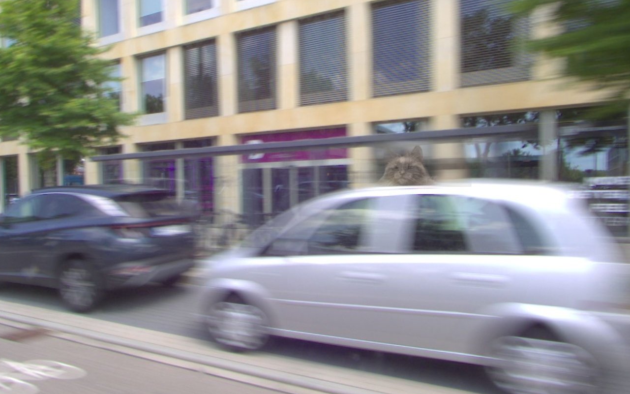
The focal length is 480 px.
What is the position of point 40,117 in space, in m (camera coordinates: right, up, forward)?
(-7.87, 2.21, 13.23)

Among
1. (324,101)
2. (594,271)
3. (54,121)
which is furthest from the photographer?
(324,101)

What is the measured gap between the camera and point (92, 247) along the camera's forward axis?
6.03m

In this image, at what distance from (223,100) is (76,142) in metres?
6.42

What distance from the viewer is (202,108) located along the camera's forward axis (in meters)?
21.2

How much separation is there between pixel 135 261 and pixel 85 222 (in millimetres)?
917

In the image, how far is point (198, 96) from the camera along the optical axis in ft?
63.8

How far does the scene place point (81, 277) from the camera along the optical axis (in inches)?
242

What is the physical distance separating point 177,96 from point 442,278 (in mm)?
17658

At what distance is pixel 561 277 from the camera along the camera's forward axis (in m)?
3.55

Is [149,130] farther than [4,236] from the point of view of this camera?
Yes

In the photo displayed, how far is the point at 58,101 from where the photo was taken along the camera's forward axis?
46.8 ft

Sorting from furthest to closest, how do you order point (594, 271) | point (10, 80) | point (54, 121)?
point (54, 121), point (10, 80), point (594, 271)

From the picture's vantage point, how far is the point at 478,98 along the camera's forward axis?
14.3 m

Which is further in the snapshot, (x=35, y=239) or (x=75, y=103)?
(x=75, y=103)

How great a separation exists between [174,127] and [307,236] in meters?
16.4

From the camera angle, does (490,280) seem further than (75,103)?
No

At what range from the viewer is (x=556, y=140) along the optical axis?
1382 centimetres

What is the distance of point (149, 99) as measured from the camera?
24.6 meters

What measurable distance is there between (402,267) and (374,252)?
25cm

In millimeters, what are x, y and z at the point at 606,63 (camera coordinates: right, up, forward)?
(3904, 1723, 6897)

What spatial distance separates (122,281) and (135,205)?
1045mm

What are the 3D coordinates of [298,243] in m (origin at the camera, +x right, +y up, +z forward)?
(-0.16, -0.41, 4.40)
